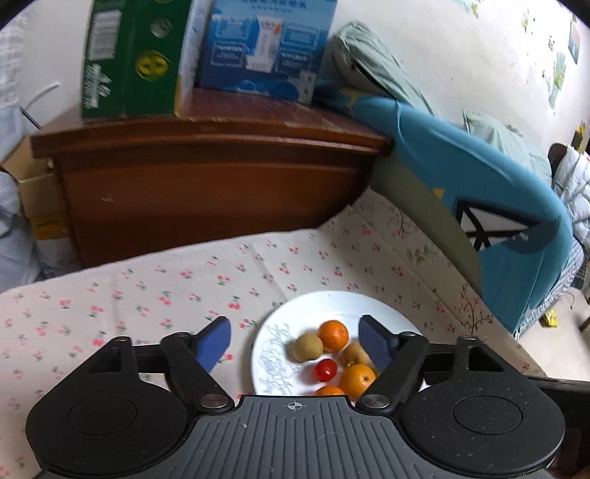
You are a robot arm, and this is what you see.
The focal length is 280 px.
the tan fruit at (308,348) width, estimated ... 3.0 cm
lens-to-cardboard box at (263,47) distance ... 41.6 cm
the red cherry tomato z distance from camera ... 23.7 cm
